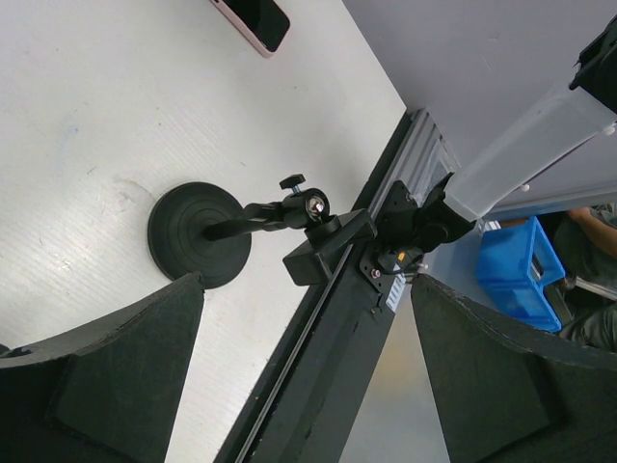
is the pink-cased phone left of the jaws
True or false?
=> true
I need the approach-axis distance from the fingertips to the pink-cased phone. Report lengths in m.
=> 0.411 m
